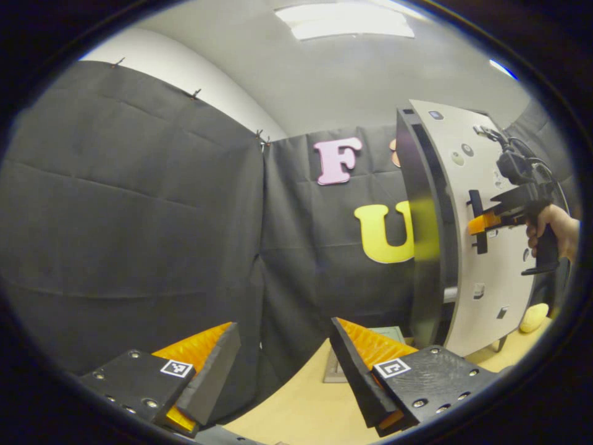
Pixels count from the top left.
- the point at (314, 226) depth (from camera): 120 centimeters
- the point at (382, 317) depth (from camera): 94 centimeters
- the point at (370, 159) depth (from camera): 115 centimeters
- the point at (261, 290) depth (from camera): 120 centimeters
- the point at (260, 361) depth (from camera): 107 centimeters
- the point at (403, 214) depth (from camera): 98 centimeters
